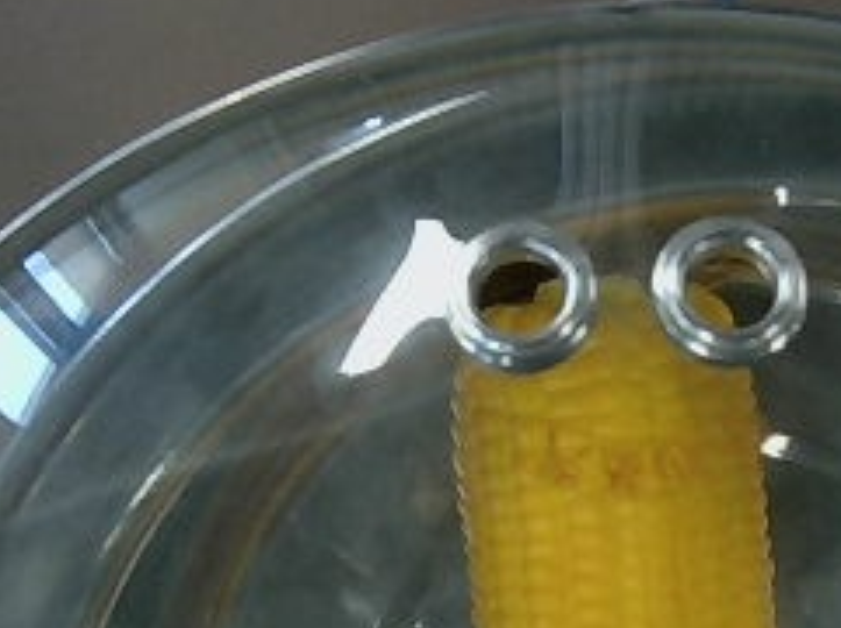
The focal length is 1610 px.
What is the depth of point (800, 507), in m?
0.30
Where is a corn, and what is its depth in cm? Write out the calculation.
Location: (605, 469)
Edges: (472, 575), (766, 543)
Size in pixels = √((766 - 472)² + (575 - 543)²) = 296 px
Real size ≈ 4.8 cm
Distance = focal length × real size / size in pixels = 1610 × 4.8 / 296 = 26.1 cm
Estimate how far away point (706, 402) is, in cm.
24.9
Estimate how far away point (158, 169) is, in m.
0.19
